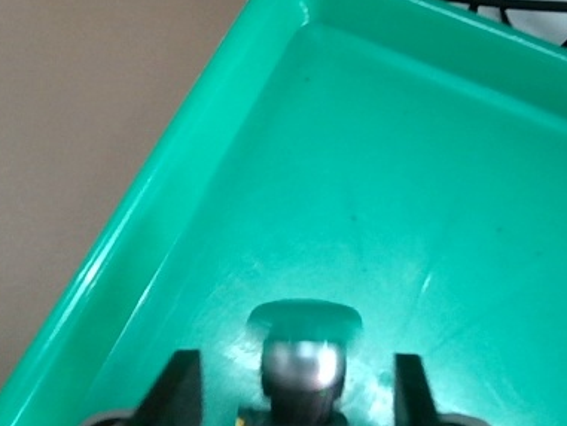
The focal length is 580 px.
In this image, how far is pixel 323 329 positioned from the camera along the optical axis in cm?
17.6

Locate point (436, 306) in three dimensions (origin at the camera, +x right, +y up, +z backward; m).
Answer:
(0.065, -0.039, -0.241)

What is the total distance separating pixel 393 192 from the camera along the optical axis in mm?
258

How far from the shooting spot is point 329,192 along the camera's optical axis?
0.260 metres

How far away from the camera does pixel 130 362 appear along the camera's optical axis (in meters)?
0.240

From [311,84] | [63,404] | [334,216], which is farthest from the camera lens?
[311,84]

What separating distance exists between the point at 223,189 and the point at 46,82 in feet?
0.346

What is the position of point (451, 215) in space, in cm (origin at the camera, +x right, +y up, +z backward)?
(7.6, -0.1, -25.4)

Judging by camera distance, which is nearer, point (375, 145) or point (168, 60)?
point (375, 145)

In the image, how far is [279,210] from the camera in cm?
25.8

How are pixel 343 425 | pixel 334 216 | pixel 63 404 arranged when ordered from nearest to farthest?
pixel 343 425, pixel 63 404, pixel 334 216

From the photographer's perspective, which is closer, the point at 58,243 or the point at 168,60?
the point at 58,243

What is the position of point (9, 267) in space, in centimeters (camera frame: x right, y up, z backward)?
(-11.5, -2.3, -25.7)

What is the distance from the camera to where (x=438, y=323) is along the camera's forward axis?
23.9cm

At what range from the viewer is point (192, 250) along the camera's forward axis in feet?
0.832

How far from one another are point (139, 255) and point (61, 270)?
3.8 cm

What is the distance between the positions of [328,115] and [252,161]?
1.68 inches

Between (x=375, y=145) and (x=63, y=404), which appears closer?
(x=63, y=404)

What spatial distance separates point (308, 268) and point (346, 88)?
91 millimetres

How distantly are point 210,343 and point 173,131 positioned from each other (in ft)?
0.287

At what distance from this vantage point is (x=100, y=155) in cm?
27.2

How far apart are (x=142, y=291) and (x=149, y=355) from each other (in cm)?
2.6

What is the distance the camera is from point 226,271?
9.85 inches
